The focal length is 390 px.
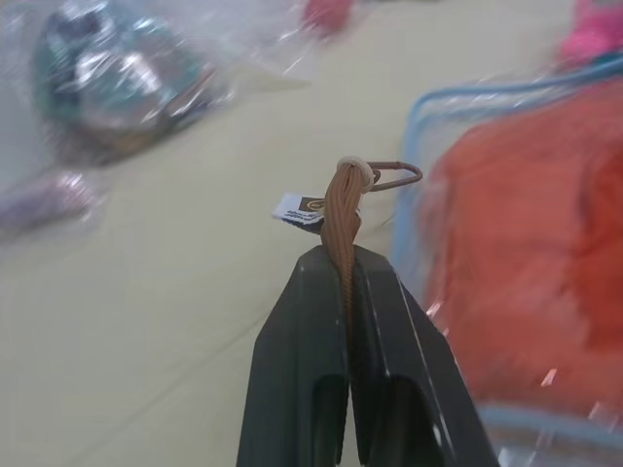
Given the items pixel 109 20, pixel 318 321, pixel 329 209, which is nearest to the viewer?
pixel 318 321

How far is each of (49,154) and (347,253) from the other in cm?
50.6

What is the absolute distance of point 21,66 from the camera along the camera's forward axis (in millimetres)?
418

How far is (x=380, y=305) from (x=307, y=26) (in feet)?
1.68

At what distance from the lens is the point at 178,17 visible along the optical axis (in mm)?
444

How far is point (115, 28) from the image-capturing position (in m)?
0.44

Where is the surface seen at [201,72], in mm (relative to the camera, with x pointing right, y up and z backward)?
(-126, 185, -430)

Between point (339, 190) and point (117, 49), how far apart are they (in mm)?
466

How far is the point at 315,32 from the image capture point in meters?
0.49

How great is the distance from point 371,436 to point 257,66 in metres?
0.46

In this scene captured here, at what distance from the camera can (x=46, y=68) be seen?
426 mm

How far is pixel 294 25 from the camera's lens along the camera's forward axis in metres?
0.49

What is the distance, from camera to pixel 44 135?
0.45 m

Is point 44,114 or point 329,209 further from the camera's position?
point 44,114

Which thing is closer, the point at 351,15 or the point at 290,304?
the point at 290,304

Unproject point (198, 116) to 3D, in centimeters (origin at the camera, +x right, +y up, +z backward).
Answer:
(-13.2, 13.7, -43.9)

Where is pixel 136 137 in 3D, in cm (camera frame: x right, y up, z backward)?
(-20.8, 11.5, -44.7)

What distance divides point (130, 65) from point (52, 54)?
8.7 cm

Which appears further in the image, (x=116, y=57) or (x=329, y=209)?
(x=116, y=57)

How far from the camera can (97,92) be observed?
432 millimetres

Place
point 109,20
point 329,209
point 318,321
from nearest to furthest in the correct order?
1. point 318,321
2. point 329,209
3. point 109,20

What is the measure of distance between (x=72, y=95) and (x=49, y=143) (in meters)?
0.07

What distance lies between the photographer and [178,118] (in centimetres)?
43.7
